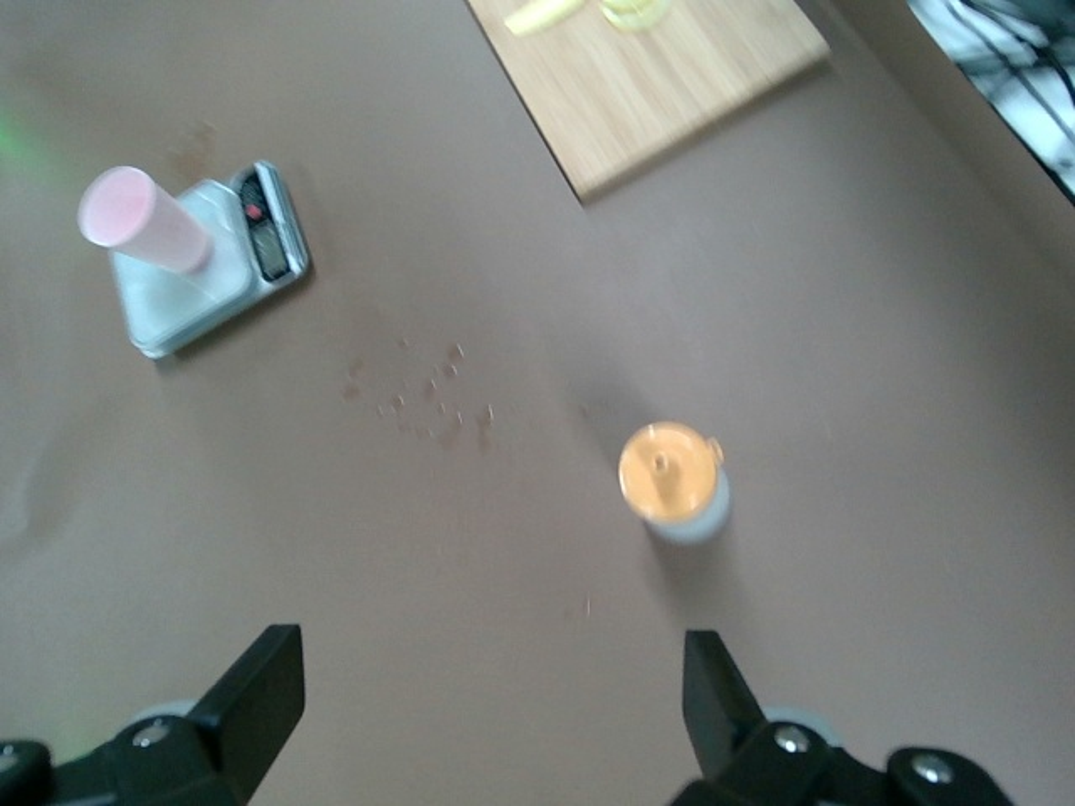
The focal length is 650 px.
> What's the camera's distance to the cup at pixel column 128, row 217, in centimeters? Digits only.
56.7
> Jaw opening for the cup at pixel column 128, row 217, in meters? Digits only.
0.066
